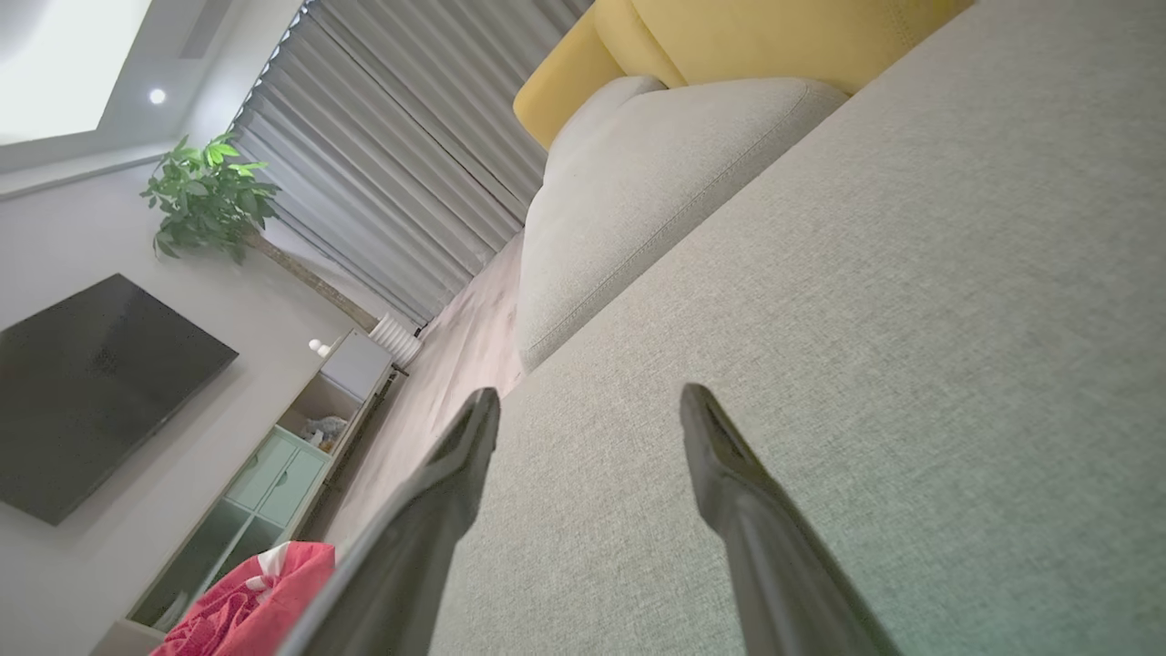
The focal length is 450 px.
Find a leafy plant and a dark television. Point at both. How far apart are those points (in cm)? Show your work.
Leafy plant: pixel (205, 192), depth ≈ 259.7 cm
Dark television: pixel (92, 393), depth ≈ 189.6 cm
Gap in the image plane ≈ 115.4 cm
Depth gap = 259.7 - 189.6 = 70.1 cm
Distance = √(gap in the image plane² + depth gap²) = √(115.4² + 70.1²) = 135.0 cm
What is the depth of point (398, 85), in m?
3.157
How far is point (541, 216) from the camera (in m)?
1.121
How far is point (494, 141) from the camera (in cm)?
336.9
